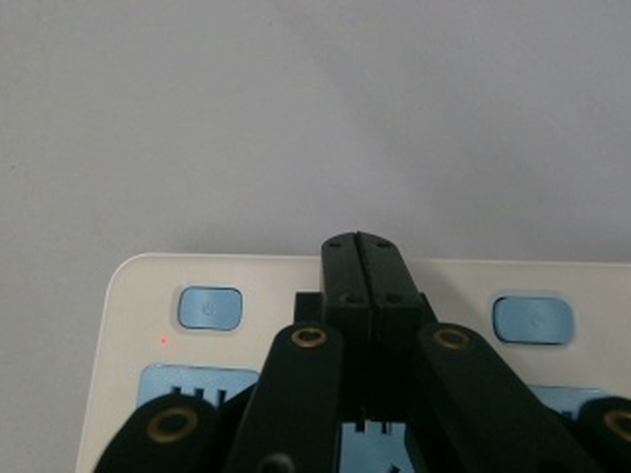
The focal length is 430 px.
Estimate the camera's range to the switch near <210, 308>. Measure in inches. Reply in plain English.
Answer: Looking through the camera, the switch near <210, 308> is about 4.6 inches away.
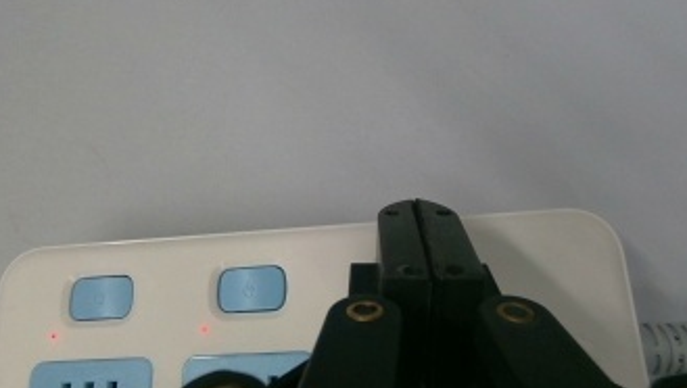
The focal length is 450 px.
Estimate the camera's range to the point at <61, 361>. Measure in inches. Reply in plain English.
Answer: Looking through the camera, the point at <61, 361> is about 4.7 inches away.
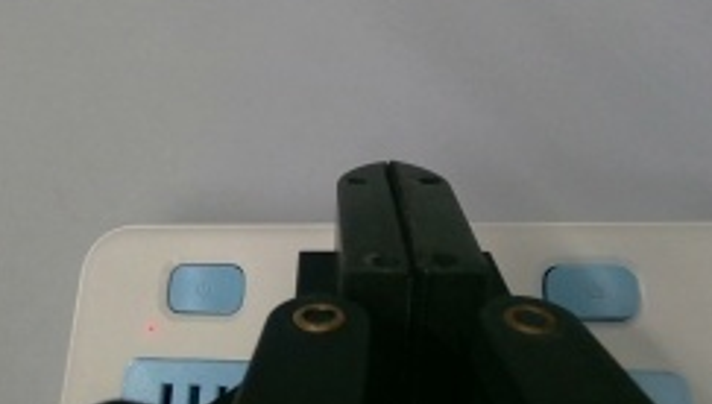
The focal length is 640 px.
Estimate the camera's range to the point at <634, 188>. Measure in inches. Reply in plain English.
Answer: Looking through the camera, the point at <634, 188> is about 6.6 inches away.
